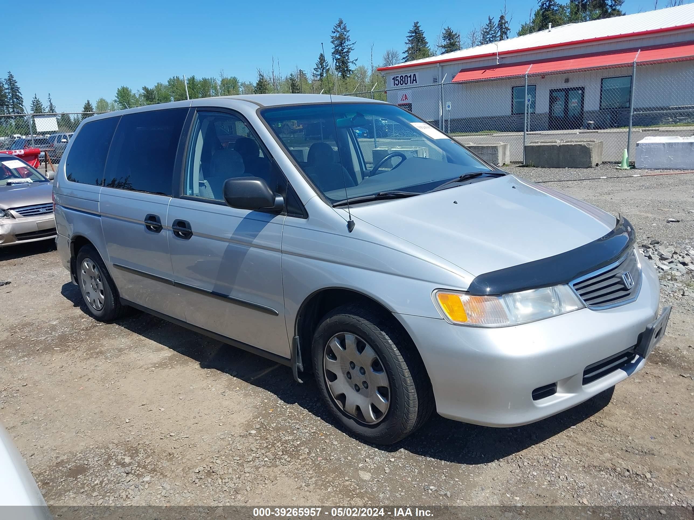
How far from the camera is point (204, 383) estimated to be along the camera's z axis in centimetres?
397

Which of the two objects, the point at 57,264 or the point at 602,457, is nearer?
the point at 602,457

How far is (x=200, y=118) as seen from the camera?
394 centimetres

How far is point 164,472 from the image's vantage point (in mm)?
2988

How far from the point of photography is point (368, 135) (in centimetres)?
408

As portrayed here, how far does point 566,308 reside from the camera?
2604 millimetres

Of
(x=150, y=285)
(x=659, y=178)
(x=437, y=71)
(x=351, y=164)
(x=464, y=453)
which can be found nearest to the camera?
(x=464, y=453)

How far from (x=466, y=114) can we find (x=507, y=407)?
32.9 metres

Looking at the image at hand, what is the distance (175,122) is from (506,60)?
105ft

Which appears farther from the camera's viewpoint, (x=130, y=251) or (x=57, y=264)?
(x=57, y=264)

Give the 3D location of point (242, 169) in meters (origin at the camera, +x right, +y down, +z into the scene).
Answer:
(-0.67, -0.58, 3.59)

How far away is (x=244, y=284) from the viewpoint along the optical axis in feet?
11.4

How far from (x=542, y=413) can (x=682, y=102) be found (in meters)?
29.6

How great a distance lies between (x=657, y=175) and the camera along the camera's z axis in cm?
1203

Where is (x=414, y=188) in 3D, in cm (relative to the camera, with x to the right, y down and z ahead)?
(41, -43, 338)

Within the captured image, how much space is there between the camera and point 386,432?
2.94m

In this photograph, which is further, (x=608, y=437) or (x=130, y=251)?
(x=130, y=251)

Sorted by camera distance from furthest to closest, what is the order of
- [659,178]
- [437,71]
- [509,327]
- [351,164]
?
1. [437,71]
2. [659,178]
3. [351,164]
4. [509,327]

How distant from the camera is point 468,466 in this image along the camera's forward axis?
2.88 meters

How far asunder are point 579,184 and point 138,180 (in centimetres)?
952

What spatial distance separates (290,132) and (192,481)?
2.10 metres

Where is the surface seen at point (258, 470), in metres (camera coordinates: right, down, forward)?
(-0.46, 1.10, 2.94)

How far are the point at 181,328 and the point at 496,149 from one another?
39.4ft
